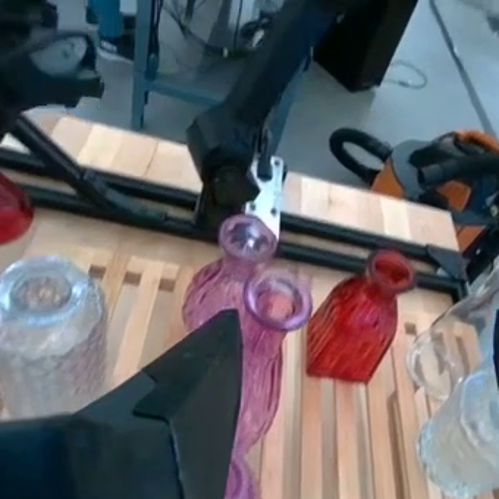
Q: Suppose a leash fixed at the camera lets a toy go as far as the small vase at pixel (279, 306) at most. Could the toy get to the red vase at pixel (354, 322)?
A: no
Q: If the red vase at pixel (354, 322) were nudged away from the picture's centre line, which way would it travel, right or left?
A: right
Q: If a scanner read the photo column by column starting from the right, which would it reach first: the red vase at pixel (354, 322) or the small vase at pixel (279, 306)?
A: the red vase
